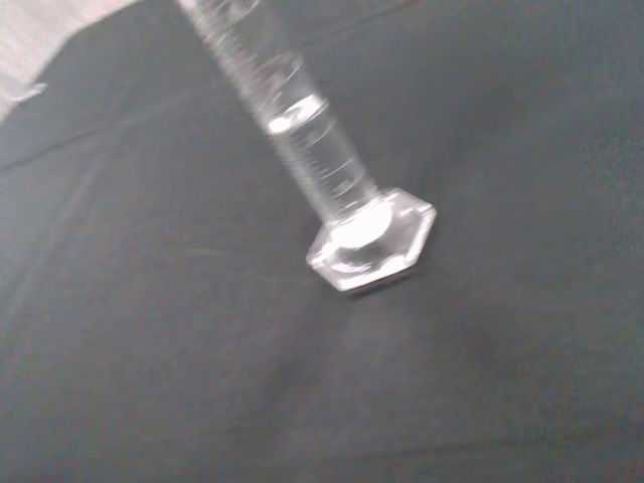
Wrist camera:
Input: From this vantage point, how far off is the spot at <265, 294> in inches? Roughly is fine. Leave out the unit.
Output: 12
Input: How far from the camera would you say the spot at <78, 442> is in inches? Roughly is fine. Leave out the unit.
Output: 12
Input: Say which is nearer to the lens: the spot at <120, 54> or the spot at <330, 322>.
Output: spot at <330, 322>
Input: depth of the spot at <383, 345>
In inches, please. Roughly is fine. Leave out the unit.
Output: 10
